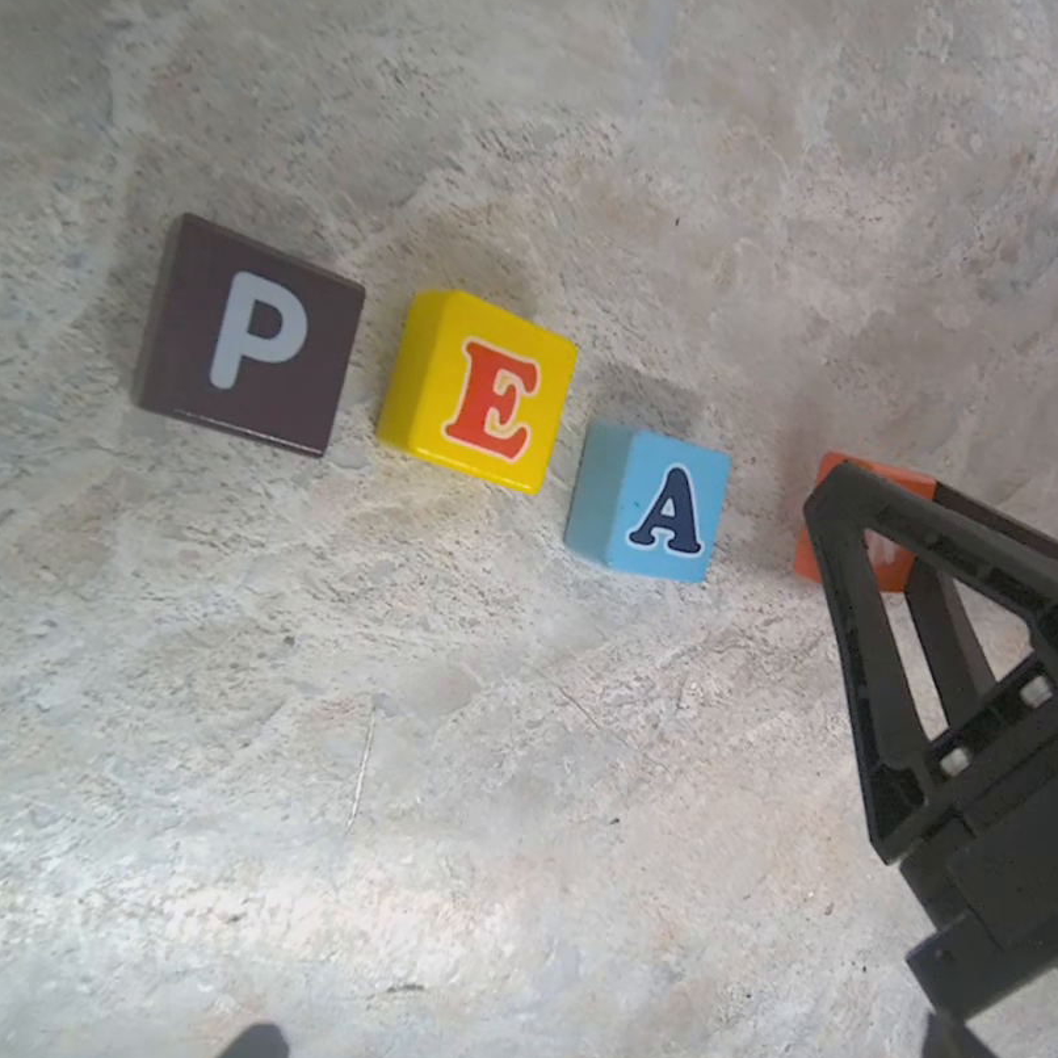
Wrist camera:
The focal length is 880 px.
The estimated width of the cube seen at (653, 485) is 3.3 centimeters.
